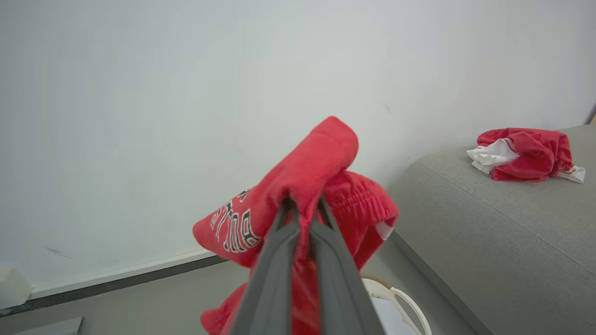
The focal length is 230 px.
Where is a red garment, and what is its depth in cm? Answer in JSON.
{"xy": [541, 145], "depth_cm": 41.2}
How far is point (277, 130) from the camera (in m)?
0.57
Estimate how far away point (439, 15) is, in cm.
56.0
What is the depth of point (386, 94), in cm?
62.4
